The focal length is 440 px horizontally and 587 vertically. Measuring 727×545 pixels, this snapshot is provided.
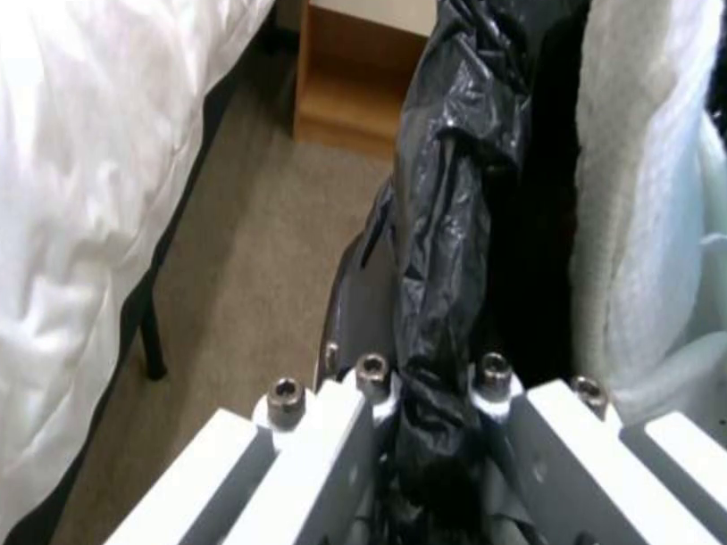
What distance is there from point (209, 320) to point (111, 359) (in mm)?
457

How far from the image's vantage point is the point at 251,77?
1.248 m

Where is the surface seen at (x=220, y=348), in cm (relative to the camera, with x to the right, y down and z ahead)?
(-25.1, 9.9, 75.9)

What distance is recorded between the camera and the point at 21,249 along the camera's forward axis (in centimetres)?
22.9

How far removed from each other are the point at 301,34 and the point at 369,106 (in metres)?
0.253

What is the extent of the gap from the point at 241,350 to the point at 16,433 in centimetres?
51.6

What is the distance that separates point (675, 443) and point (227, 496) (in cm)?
7.5

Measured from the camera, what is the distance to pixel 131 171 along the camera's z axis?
33.3 centimetres

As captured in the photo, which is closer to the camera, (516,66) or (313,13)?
(516,66)

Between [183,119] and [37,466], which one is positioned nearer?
[37,466]

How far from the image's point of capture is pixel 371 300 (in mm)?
116

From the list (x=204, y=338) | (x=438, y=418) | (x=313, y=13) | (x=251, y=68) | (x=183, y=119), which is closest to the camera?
(x=438, y=418)

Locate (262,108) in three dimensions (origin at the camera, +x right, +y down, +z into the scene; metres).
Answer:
(-0.278, -0.335, 1.178)

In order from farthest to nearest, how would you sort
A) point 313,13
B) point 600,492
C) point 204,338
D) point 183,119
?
point 313,13 > point 204,338 > point 183,119 > point 600,492

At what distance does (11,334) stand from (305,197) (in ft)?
2.643

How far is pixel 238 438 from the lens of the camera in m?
0.079

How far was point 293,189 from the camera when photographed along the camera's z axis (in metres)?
1.027

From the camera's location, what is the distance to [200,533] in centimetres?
6.4

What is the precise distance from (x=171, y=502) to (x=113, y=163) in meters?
0.297

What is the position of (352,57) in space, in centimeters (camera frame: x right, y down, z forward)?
(-3.8, -49.1, 131.9)

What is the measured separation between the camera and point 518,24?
0.112 m

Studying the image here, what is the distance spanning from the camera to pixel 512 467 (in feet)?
0.297
